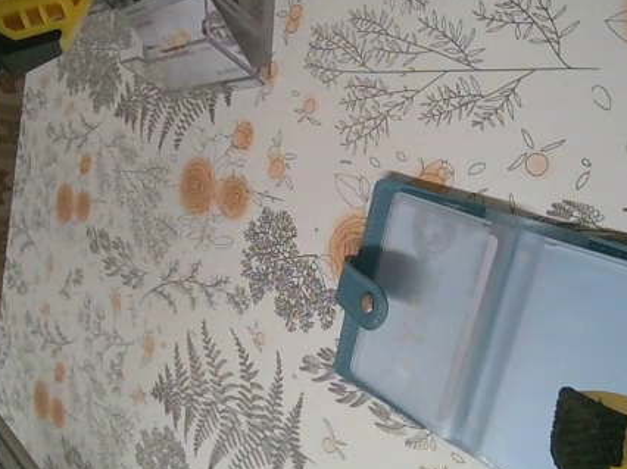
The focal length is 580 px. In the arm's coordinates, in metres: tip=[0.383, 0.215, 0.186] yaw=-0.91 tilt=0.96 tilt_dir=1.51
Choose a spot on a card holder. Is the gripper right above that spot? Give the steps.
Card holder: pixel (505, 310)
Spot straight below the gripper: (605, 340)
Error right in the picture ≈ -0.035 m
Error up in the picture ≈ 0.010 m
Picture right, in the arm's axes = (cos(yaw), sin(yaw)) = (cos(-0.91), sin(-0.91)) = (0.614, -0.790)
Picture up, in the arm's axes = (-sin(yaw), cos(yaw)) = (0.790, 0.614)
Move = error right · picture right + error up · picture up = -0.035 · (0.614, -0.790) + 0.010 · (0.790, 0.614) = (-0.014, 0.034) m
Goal = tip + move = (0.383, 0.215) + (-0.014, 0.034) = (0.369, 0.249) m
Distance to move = √((-0.014)² + 0.034²) = 0.037 m
Lined up (within 0.02 m)? 0.037 ≥ 0.02, so no
